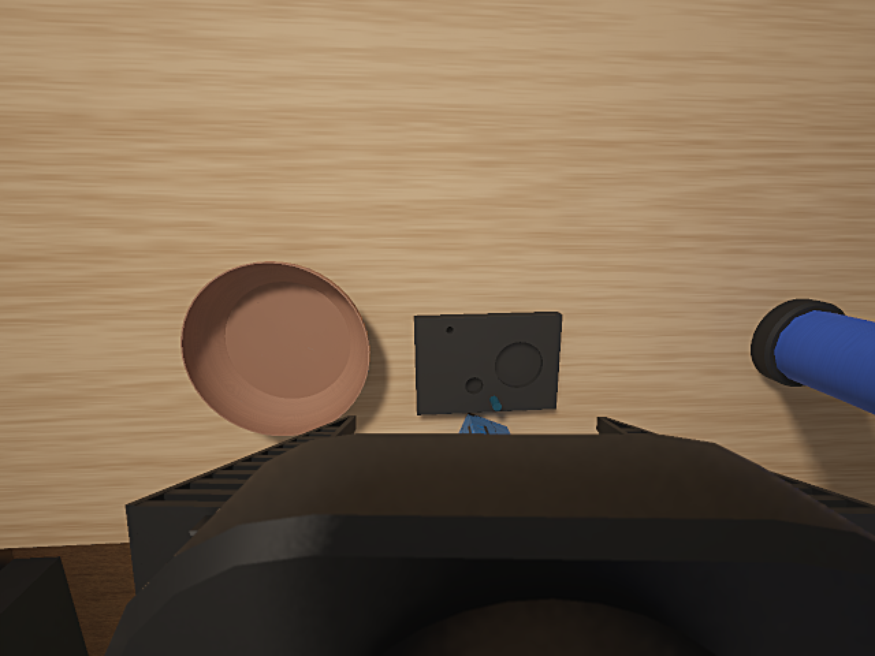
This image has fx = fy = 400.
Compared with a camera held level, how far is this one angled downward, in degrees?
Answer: 75 deg
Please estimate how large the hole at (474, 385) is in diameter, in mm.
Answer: 17 mm
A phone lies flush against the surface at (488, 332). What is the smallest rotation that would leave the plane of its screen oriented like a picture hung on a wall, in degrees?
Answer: 90 deg
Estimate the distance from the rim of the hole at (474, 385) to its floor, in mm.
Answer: 7 mm
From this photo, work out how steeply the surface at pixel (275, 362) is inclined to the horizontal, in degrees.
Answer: 0 deg
